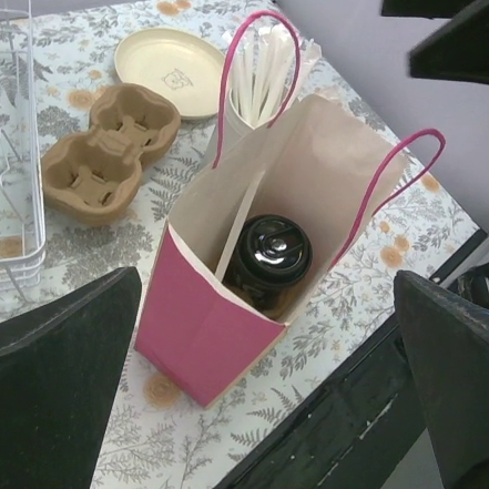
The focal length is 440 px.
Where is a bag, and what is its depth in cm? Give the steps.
Location: (304, 167)
Opposite edges: (137, 350), (329, 103)
Size in the image = sqrt((329 - 137)^2 + (350 - 103)^2) = 313 px
Physical size ≈ 32.8 cm
Depth = focal length * physical size / size in the image = 440 * 32.8 / 313 = 46.1 cm
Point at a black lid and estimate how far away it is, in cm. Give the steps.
Location: (274, 245)
Opposite edges: (240, 250), (311, 250)
Size in the image = 311 - 240 = 71 px
Physical size ≈ 8.0 cm
Depth = focal length * physical size / size in the image = 440 * 8.0 / 71 = 49.6 cm
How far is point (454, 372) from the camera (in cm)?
10.2
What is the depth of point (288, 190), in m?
0.49
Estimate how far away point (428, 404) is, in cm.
11.9
